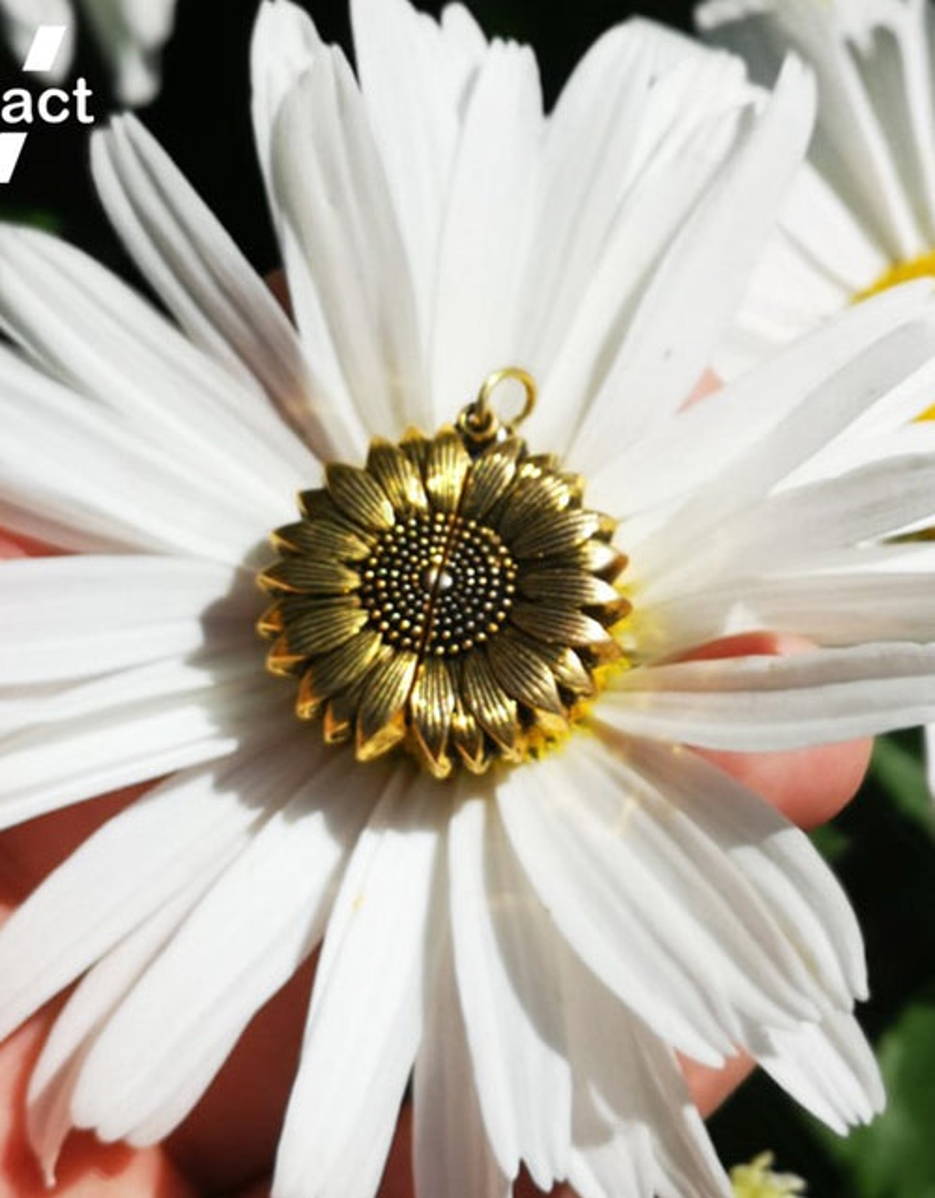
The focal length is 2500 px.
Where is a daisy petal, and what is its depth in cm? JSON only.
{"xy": [694, 271], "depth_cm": 16.8}
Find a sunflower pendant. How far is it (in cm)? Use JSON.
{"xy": [447, 597], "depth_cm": 16.6}
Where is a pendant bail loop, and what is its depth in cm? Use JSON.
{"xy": [485, 413], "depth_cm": 16.9}
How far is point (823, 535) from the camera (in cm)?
15.8
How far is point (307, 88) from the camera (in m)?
0.165
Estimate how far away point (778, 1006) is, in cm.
15.7
